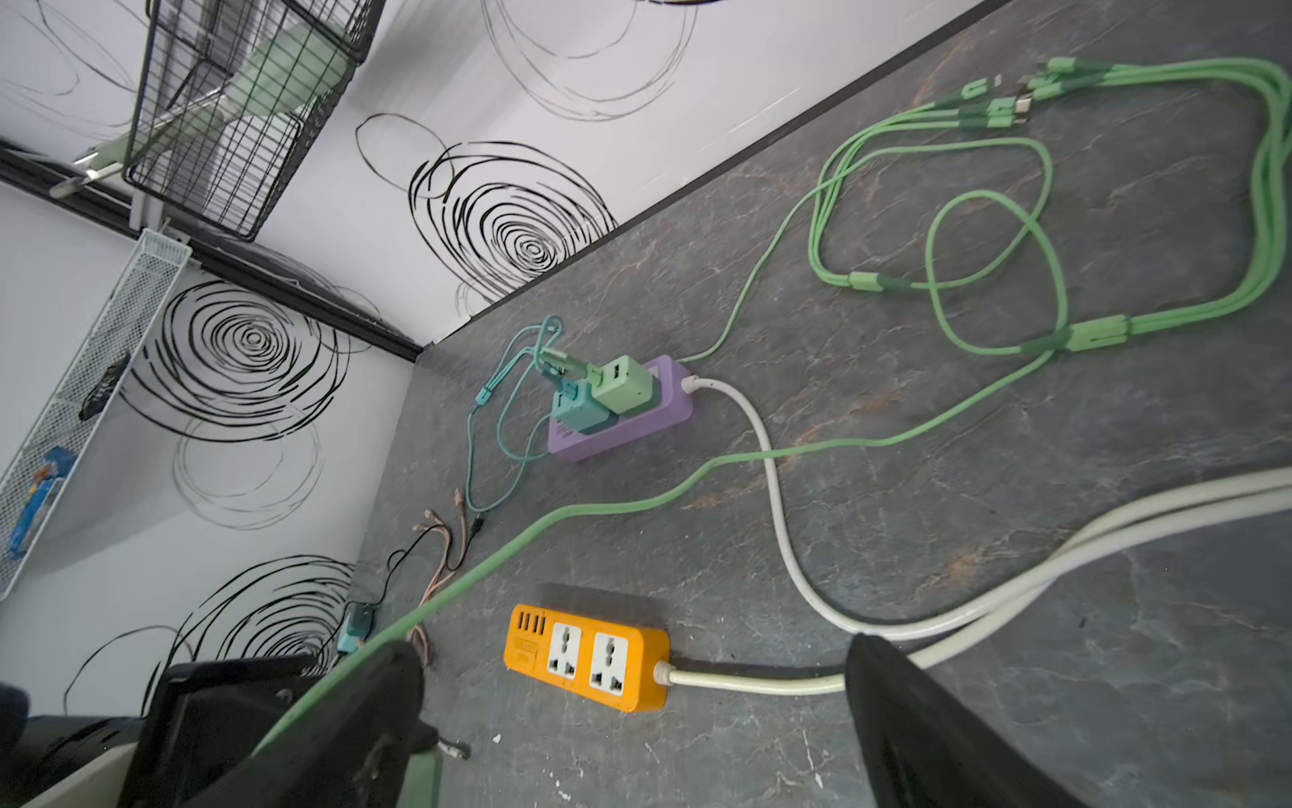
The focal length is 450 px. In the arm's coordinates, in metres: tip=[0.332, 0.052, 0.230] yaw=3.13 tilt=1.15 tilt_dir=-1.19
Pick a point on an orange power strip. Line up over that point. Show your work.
Orange power strip: pixel (594, 658)
Spot straight below the gripper: (895, 670)
Error right in the picture: about -0.197 m
Error up in the picture: about 0.012 m
Picture right, in the arm's axes = (cos(yaw), sin(yaw)) = (cos(3.13), sin(3.13)) = (-1.000, 0.012)
Picture up, in the arm's axes = (-sin(yaw), cos(yaw)) = (-0.012, -1.000)
Move = error right * picture right + error up * picture up = -0.197 * (-1.000, 0.012) + 0.012 * (-0.012, -1.000) = (0.197, -0.014) m
Target = tip + move = (0.332, 0.052) + (0.197, -0.014) = (0.529, 0.038) m
Length of the move = sqrt(0.197^2 + (-0.014)^2) = 0.197 m
Already lined up (within 0.02 m)? 0.197 >= 0.02, so no
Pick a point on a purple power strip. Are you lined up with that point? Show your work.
Purple power strip: pixel (572, 444)
Spot straight below the gripper: (895, 670)
Error right in the picture: about -0.231 m
Error up in the picture: about 0.185 m
Picture right, in the arm's axes = (cos(yaw), sin(yaw)) = (cos(3.13), sin(3.13)) = (-1.000, 0.012)
Picture up, in the arm's axes = (-sin(yaw), cos(yaw)) = (-0.012, -1.000)
Move = error right * picture right + error up * picture up = -0.231 * (-1.000, 0.012) + 0.185 * (-0.012, -1.000) = (0.229, -0.188) m
Target = tip + move = (0.332, 0.052) + (0.229, -0.188) = (0.561, -0.136) m
Length of the move = sqrt(0.229^2 + (-0.188)^2) = 0.296 m
Lined up (within 0.02 m)? 0.296 >= 0.02, so no
